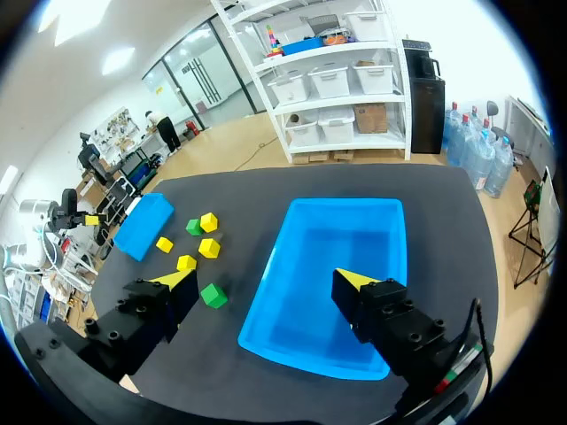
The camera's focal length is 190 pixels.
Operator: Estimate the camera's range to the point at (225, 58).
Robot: Roughly 95.6 inches.
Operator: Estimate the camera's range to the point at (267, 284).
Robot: Roughly 8.7 inches.
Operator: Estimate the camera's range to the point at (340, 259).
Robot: Roughly 10.6 inches.
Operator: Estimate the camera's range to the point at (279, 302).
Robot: Roughly 9.8 inches.
